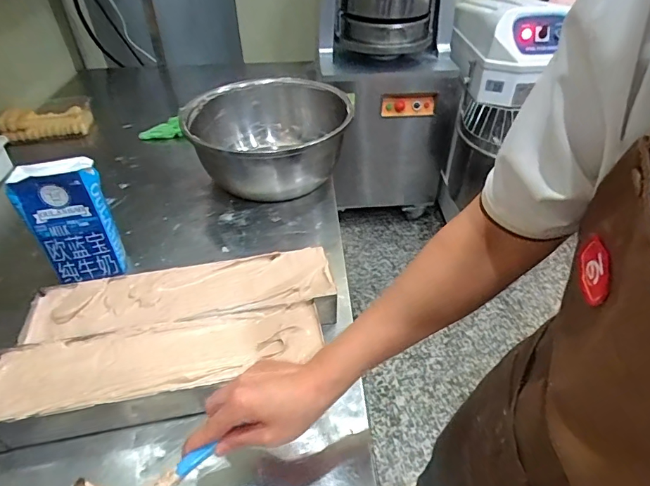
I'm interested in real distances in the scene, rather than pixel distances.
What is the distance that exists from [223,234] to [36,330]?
318mm

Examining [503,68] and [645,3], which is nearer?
[645,3]

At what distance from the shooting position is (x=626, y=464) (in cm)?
21.3

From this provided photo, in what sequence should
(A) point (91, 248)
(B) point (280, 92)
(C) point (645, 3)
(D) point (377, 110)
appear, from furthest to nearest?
(D) point (377, 110) > (B) point (280, 92) > (A) point (91, 248) > (C) point (645, 3)

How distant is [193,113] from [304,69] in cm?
85.2

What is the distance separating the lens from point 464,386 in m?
1.40

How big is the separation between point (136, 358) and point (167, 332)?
0.04 meters

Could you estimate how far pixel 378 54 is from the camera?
1549 millimetres

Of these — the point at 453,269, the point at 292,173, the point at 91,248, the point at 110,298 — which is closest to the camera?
the point at 453,269

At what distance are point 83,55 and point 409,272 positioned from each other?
5.235ft

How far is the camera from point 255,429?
389 mm

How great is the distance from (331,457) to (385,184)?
1.57 m

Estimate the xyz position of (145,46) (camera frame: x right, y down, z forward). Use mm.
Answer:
(-632, -692, 1498)

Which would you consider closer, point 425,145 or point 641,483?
point 641,483

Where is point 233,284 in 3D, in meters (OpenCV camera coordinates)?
(-0.128, 0.059, 0.599)

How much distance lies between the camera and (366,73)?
1544 millimetres

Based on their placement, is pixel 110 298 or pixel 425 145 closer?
pixel 110 298

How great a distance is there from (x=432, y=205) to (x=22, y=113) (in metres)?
1.58

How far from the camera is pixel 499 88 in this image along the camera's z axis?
1510mm

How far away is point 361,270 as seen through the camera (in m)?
1.83

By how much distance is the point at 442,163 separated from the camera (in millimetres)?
1890

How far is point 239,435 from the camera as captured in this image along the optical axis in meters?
0.40

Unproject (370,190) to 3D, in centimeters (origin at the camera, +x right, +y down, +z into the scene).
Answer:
(20.7, -24.0, 194.7)
